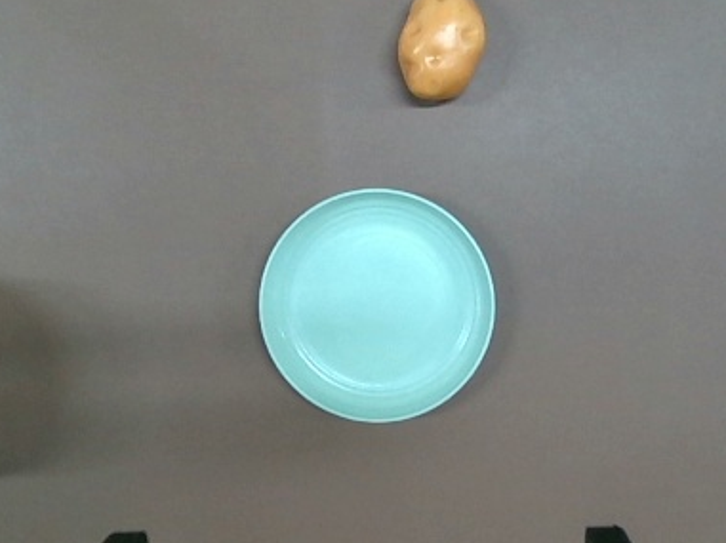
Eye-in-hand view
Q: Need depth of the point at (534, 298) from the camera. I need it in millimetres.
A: ~627 millimetres
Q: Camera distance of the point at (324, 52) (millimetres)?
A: ~624 millimetres
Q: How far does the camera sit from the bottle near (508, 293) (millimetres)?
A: This photo doesn't show any bottle.
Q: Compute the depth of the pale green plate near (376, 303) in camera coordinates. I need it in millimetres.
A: ~630 millimetres
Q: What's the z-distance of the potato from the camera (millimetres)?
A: ~562 millimetres
